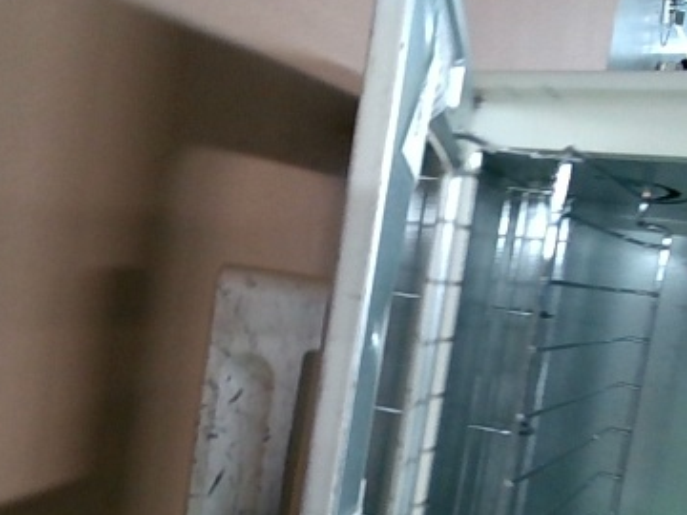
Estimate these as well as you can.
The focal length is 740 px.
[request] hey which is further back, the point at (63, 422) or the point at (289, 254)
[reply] point at (289, 254)
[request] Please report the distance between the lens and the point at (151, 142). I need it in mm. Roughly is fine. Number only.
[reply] 208
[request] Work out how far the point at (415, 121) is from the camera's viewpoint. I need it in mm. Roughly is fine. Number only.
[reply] 158
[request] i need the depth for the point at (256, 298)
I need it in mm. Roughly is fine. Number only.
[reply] 164
